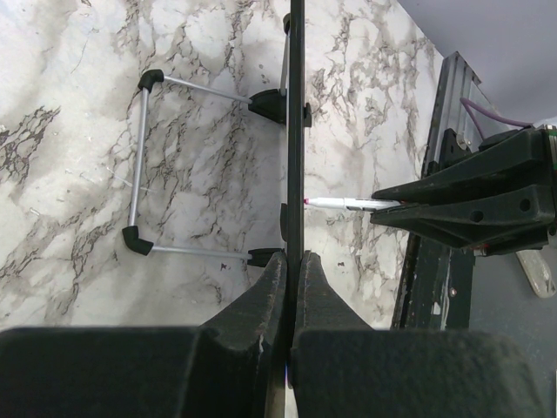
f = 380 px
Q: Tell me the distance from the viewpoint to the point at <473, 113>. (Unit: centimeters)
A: About 69.3 centimeters.
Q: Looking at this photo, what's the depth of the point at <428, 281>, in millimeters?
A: About 475 millimeters.
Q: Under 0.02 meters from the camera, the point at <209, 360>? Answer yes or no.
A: No.
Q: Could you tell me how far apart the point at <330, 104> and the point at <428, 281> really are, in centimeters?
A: About 26.0 centimeters.
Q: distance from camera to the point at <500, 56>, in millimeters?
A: About 696 millimeters.
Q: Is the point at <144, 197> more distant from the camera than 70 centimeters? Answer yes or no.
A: No.
